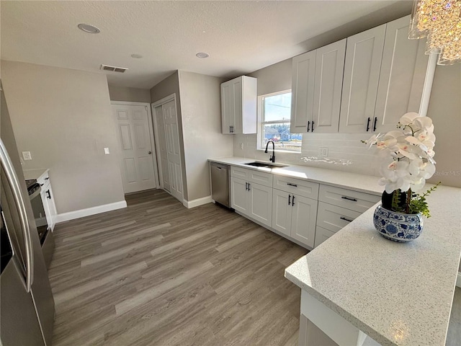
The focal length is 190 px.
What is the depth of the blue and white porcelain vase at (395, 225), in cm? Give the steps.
Endpoints: (372, 219), (422, 231)
Physical size ≈ 24.2 cm
Apparent size = √((422 - 372)² + (231 - 219)²) = 51 px
Depth = focal length · physical size / apparent size = 190 · 24.2 / 51 = 90.2 cm
